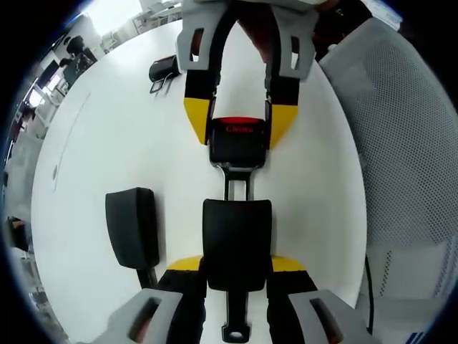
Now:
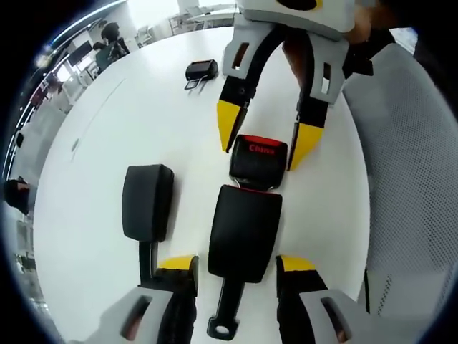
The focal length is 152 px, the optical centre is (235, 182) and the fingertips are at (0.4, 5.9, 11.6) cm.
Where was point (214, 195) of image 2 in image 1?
[199, 204]
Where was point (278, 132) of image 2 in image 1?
[252, 113]
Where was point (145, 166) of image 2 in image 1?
[122, 192]
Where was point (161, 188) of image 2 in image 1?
[142, 212]
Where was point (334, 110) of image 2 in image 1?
[311, 84]
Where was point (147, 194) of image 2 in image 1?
[130, 222]
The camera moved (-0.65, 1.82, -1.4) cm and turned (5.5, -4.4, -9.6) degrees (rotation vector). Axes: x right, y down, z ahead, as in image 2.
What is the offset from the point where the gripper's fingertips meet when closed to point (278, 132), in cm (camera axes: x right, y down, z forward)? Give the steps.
Same point in image 1: (252, 113)
Lens distortion: small
With the camera's turn undone = (252, 113) rotated by (-5.5, 4.4, 9.6) degrees = (273, 134)
Shift in x = 273 - 278 = -5 px, too small to triangulate
Depth by eye ≈ 16.5 cm
Right of the camera ≈ 4.9 cm
Down from the camera ≈ -5.7 cm
Offset = (right, down, depth) - fingertips = (4.9, -5.7, 16.5) - (0.4, 5.9, 11.6) = (4.5, -11.6, 4.9) cm
If I closed now, would that point be between the fingertips? no
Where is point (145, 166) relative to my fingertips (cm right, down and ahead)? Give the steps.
Same point in image 1: (122, 192)
Lens distortion: large, but it mostly cancels out here
With the camera's turn undone = (122, 192) rotated by (-5.5, 4.4, 9.6) degrees = (137, 189)
Shift in y = 189 - 166 = 23 px
Pixels from centre = 189 - 182 = 7 px
Depth = (focal length * move down - pixels from centre * move ahead) / shift = (152 * 1.82 - 7 * (-1.4)) / 23 = (276.64 - (-9.8)) / 23 = 286.44 / 23 = 12.5 cm
Right of the camera ≈ -8.5 cm
Down from the camera ≈ -1.5 cm
Offset = (right, down, depth) - fingertips = (-8.5, -1.5, 12.5) - (0.4, 5.9, 11.6) = (-8.9, -7.4, 0.9) cm
If I closed now, would that point be between the fingertips? no
